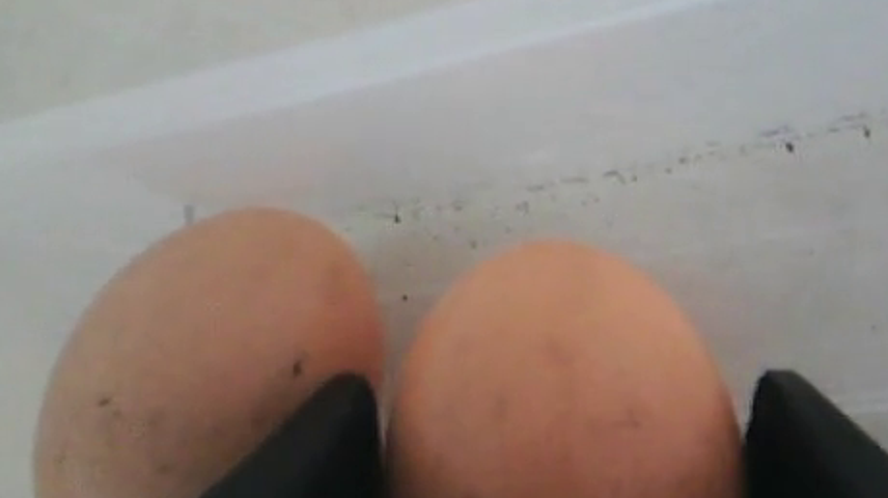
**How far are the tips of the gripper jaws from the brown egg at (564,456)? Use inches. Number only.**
0.9

